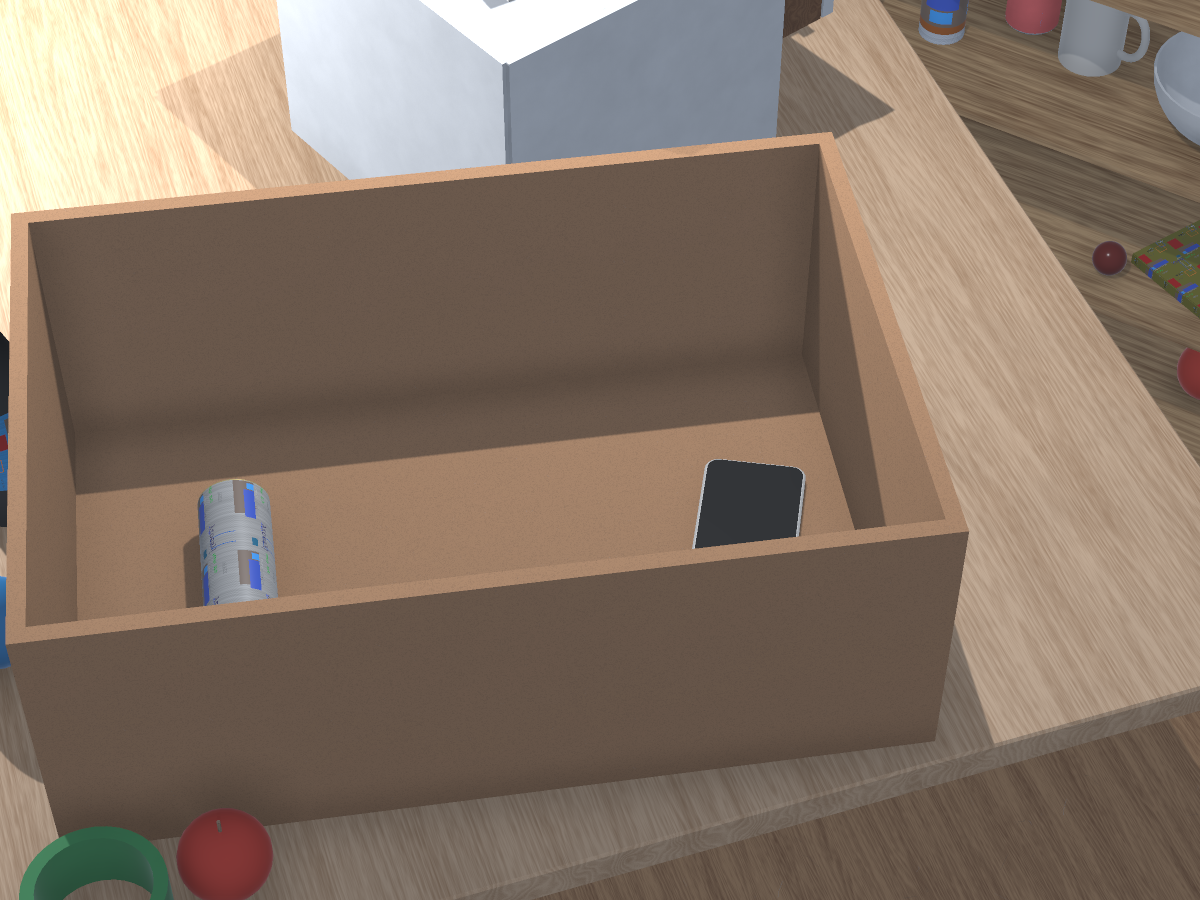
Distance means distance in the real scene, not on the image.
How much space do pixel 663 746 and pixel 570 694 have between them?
0.09 m

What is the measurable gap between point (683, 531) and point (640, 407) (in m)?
0.13

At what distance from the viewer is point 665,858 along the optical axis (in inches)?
66.18

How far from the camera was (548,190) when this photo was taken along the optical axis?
181.4 centimetres

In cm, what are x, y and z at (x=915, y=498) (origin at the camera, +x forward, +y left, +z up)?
(164.3, -21.0, -3.2)

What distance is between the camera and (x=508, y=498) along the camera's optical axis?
1872mm

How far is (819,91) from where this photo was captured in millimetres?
2216

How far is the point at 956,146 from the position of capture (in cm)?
216.3

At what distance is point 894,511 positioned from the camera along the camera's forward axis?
1710 mm

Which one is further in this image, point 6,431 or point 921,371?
point 921,371

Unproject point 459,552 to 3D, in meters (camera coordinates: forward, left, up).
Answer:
(1.835, 0.104, -0.076)

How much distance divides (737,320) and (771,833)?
1.00 m

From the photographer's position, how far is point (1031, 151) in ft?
10.64

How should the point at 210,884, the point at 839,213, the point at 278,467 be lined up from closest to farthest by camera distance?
the point at 210,884 < the point at 839,213 < the point at 278,467

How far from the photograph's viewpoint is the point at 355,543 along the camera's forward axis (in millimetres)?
1841

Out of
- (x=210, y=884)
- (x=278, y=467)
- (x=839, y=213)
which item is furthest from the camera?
(x=278, y=467)

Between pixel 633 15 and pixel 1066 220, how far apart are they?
138.7cm

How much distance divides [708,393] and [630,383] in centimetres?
6.2

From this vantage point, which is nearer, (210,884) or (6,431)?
(210,884)

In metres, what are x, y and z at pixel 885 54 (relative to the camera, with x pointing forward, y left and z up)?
(2.253, -0.260, 0.360)

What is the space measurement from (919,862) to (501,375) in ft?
3.45

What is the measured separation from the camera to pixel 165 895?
1.58 meters
